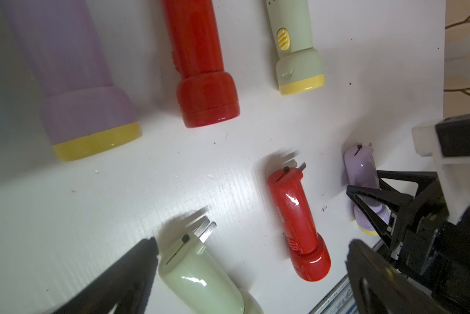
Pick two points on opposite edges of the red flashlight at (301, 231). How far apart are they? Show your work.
Physical size ≈ 12.4 cm
Endpoints: (282, 169), (317, 280)
Size in pixels = √((317 − 282)² + (280 − 169)²) = 116 px
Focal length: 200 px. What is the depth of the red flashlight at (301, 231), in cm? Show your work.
Distance from the camera = focal length × physical size ÷ size in pixels = 200 × 12.4 ÷ 116 = 21.4 cm
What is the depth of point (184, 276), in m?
0.153
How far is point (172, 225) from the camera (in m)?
0.174
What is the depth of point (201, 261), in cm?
16.1
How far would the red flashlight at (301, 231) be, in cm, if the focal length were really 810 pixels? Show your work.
Distance from the camera = focal length × physical size ÷ size in pixels = 810 × 12.4 ÷ 116 = 86.6 cm
